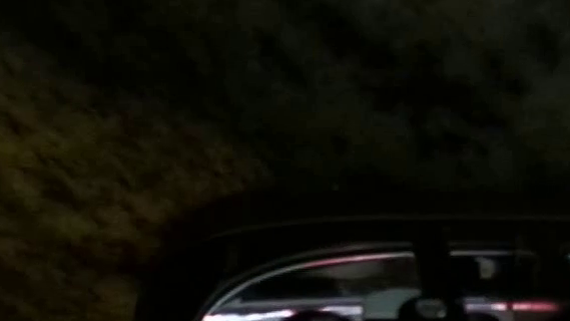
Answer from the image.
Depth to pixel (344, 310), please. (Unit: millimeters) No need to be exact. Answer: Pixel (344, 310) appears at a camera distance of 168mm.
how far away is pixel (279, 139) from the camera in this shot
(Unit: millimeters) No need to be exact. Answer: The distance between the camera and pixel (279, 139) comes out to 198mm.
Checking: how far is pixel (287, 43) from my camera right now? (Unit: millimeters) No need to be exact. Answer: From the lens, pixel (287, 43) is about 180mm away.
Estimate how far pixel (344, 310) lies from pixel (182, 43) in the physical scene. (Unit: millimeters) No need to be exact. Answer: The segment joining pixel (182, 43) and pixel (344, 310) has a length of 75mm.
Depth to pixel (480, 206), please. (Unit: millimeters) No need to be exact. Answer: From the viewpoint of this photo, pixel (480, 206) is 183mm away.
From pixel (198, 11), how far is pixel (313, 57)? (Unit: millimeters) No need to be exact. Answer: Pixel (198, 11) and pixel (313, 57) sit about 29mm from each other.
